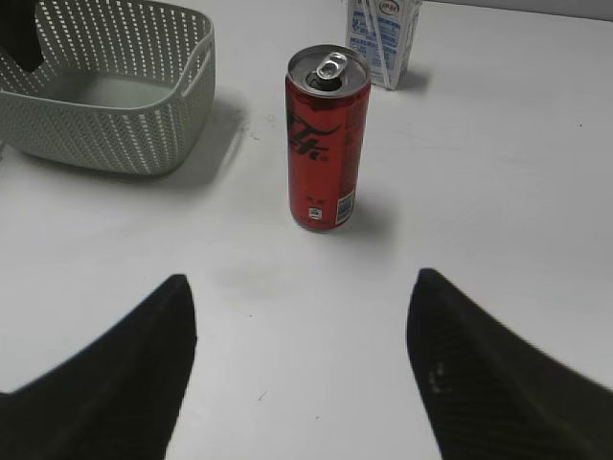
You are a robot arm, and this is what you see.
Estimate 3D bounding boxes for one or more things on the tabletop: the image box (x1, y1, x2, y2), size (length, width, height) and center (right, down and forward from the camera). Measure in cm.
red soda can: [285, 45, 371, 230], [5.1, 4.6, 14.5], [1.3, -5.6, 34.5] cm

